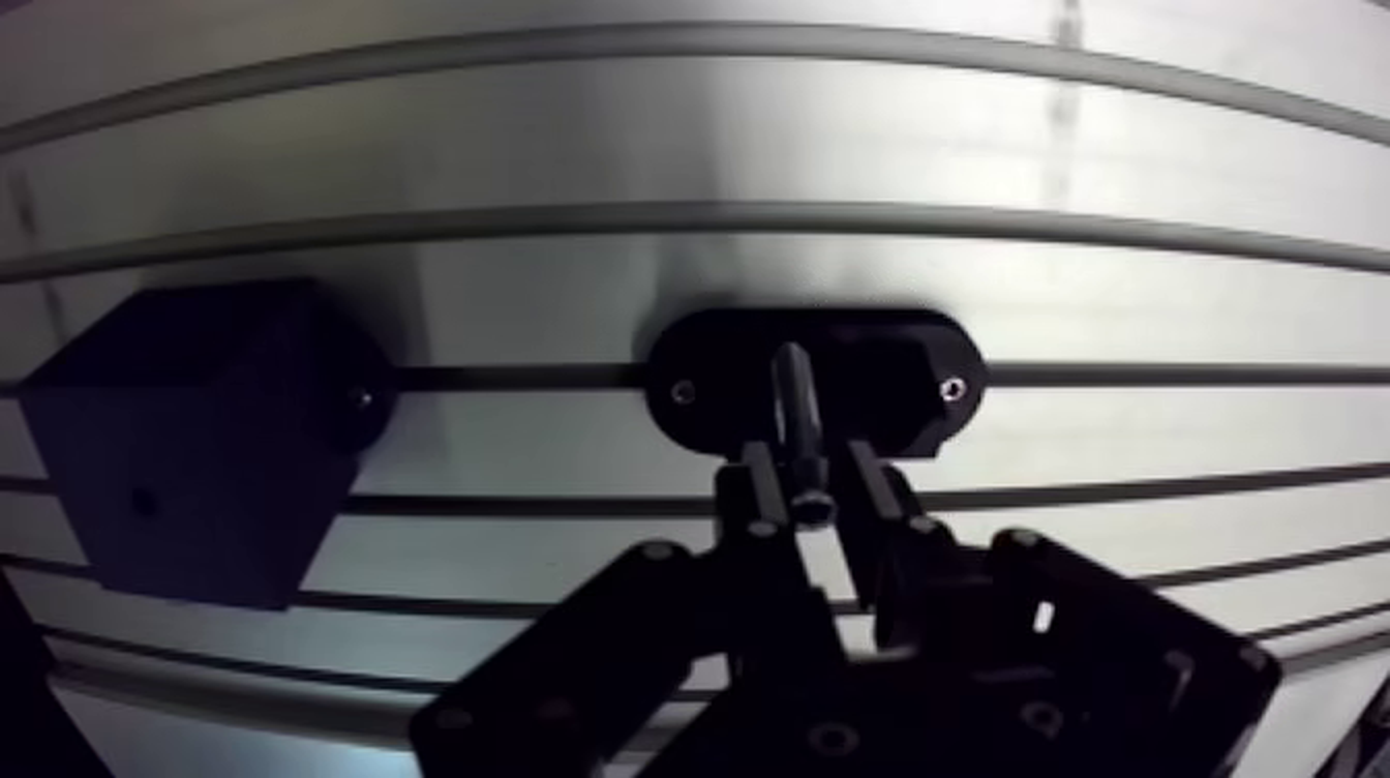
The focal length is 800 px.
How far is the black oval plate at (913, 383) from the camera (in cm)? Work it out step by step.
True span ~ 10.5 cm
Edge pixels: (644, 382), (989, 382)
Span in pixels = 989 - 644 = 345 px
Depth = focal length * true span / span in pixels = 800 * 10.5 / 345 = 24.3 cm
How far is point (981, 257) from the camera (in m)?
0.220
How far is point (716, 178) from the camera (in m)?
0.211
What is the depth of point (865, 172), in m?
0.209
